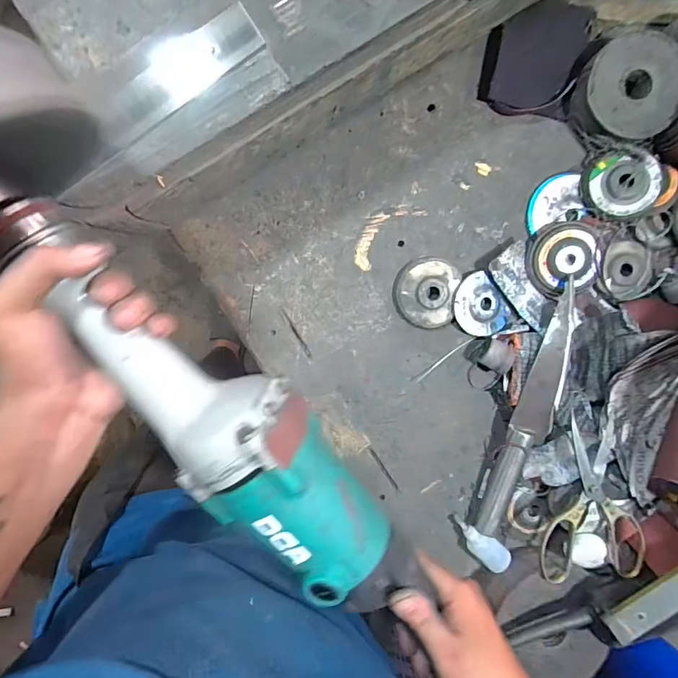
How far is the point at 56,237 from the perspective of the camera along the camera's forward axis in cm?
27.3

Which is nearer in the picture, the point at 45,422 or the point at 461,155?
the point at 45,422

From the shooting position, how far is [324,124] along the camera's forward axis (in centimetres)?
44.2

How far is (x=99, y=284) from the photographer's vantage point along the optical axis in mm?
273

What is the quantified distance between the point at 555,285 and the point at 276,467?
39.6 centimetres

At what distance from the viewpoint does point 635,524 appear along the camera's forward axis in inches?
20.18

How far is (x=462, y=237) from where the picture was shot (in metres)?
0.518

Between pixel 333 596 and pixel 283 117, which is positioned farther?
pixel 283 117

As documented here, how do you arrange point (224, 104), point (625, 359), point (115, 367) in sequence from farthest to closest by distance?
point (625, 359) > point (224, 104) > point (115, 367)

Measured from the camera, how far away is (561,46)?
478 millimetres

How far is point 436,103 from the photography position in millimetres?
494

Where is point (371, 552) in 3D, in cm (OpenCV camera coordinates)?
(2.4, 15.7, 32.3)

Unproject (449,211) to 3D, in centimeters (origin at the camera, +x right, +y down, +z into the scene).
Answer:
(12.9, -14.8, 51.2)

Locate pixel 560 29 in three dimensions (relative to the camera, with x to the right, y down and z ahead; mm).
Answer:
(236, -331, 470)

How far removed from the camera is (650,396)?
0.502 m

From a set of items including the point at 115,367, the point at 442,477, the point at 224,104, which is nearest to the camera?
the point at 115,367

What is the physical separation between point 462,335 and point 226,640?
389 millimetres

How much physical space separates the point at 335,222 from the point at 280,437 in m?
0.295

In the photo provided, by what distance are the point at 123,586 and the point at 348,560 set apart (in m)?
0.173

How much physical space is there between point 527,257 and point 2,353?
499 millimetres

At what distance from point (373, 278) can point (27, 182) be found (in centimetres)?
33.5

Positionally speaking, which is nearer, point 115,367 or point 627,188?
point 115,367

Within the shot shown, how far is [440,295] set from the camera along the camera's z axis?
0.509 m
